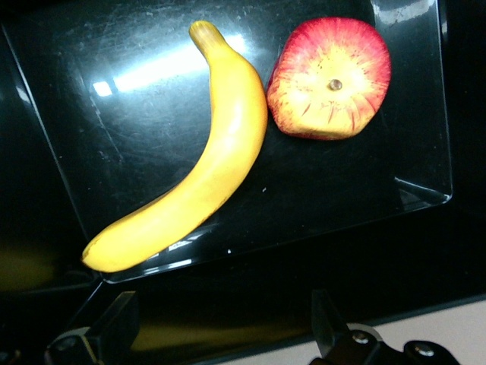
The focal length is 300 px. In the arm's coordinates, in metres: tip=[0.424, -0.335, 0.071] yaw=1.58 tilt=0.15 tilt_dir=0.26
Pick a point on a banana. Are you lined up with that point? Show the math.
Banana: at (162, 222)
Spot straight below the gripper: (229, 239)
Error right in the image ≈ -0.042 m
Error up in the image ≈ 0.030 m
Image right, in the arm's axes = (cos(yaw), sin(yaw)) = (cos(1.58), sin(1.58)) = (-0.009, 1.000)
Image up, in the arm's axes = (-sin(yaw), cos(yaw)) = (-1.000, -0.009)
Move = error right · image right + error up · image up = -0.042 · (-0.009, 1.000) + 0.030 · (-1.000, -0.009) = (-0.030, -0.042) m
Goal = tip + move = (0.424, -0.335) + (-0.030, -0.042) = (0.394, -0.377) m
Length of the move = √((-0.030)² + (-0.042)²) = 0.052 m
Lined up (within 0.02 m)? 0.052 ≥ 0.02, so no
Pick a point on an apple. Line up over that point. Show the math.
Apple: at (329, 81)
Spot straight below the gripper: (229, 239)
Error right in the image ≈ 0.058 m
Error up in the image ≈ 0.115 m
Image right, in the arm's axes = (cos(yaw), sin(yaw)) = (cos(1.58), sin(1.58)) = (-0.009, 1.000)
Image up, in the arm's axes = (-sin(yaw), cos(yaw)) = (-1.000, -0.009)
Move = error right · image right + error up · image up = 0.058 · (-0.009, 1.000) + 0.115 · (-1.000, -0.009) = (-0.116, 0.057) m
Goal = tip + move = (0.424, -0.335) + (-0.116, 0.057) = (0.308, -0.278) m
Length of the move = √((-0.116)² + 0.057²) = 0.129 m
Lined up before the move (within 0.02 m)? 0.129 ≥ 0.02, so no
